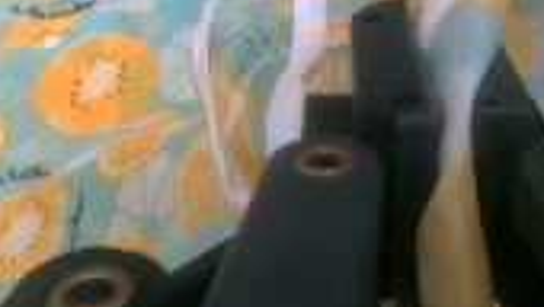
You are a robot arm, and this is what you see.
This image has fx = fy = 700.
What margin of depth does the spot at (196, 155) have over the spot at (350, 151)?
=> ~16.9cm.
What margin of depth does the spot at (491, 81) have over the spot at (270, 212)?
=> ~2.2cm.
What margin of depth does the spot at (17, 203) have over the spot at (465, 103)?
=> ~15.4cm.
What's the as-the-crow-flies distance from the spot at (350, 151) to the spot at (17, 203)?
=> ~18.8cm.
Measure how far the spot at (270, 212) and the spot at (491, 81) are from each other.
=> ~4.2cm.
